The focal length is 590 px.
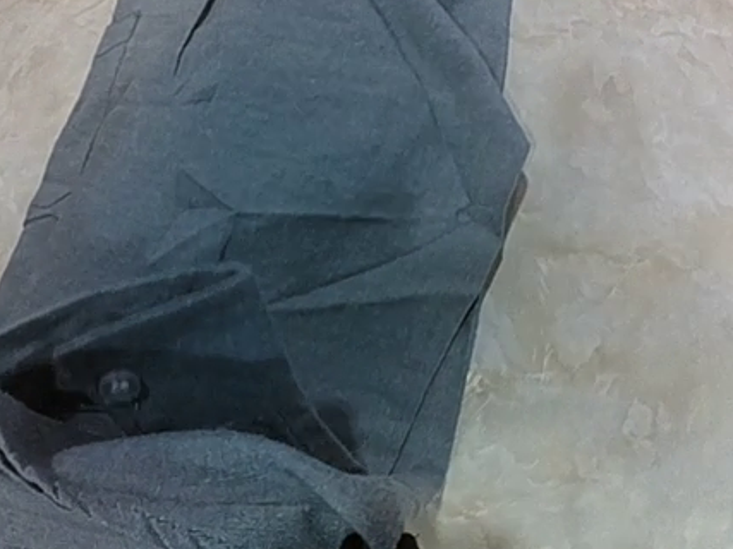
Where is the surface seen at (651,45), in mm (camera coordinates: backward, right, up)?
(-300, 169, 135)

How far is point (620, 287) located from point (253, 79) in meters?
0.212

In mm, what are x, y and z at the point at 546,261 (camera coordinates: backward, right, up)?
(-273, 87, 6)

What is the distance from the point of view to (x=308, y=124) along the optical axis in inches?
10.94

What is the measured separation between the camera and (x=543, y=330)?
0.866ft

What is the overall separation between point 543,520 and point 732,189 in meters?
0.197

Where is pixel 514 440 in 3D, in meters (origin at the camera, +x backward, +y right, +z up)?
(-0.251, 0.066, -0.075)

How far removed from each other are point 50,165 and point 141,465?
0.910 ft

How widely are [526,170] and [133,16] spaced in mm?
274

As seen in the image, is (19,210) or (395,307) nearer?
(395,307)

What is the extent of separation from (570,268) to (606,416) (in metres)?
0.072

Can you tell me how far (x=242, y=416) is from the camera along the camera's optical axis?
20.2 centimetres

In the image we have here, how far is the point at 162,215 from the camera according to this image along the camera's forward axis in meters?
0.287

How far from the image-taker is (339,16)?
290 mm

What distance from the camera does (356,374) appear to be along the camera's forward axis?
0.259 m

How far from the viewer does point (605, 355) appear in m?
0.256

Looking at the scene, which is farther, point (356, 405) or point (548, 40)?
point (548, 40)

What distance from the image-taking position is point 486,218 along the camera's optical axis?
0.877 feet

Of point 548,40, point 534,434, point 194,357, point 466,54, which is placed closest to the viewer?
point 194,357

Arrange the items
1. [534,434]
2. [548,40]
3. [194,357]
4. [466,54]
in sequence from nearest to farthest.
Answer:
[194,357]
[534,434]
[466,54]
[548,40]

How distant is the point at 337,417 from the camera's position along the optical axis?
0.254m

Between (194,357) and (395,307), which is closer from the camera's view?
(194,357)

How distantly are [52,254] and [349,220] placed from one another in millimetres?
172
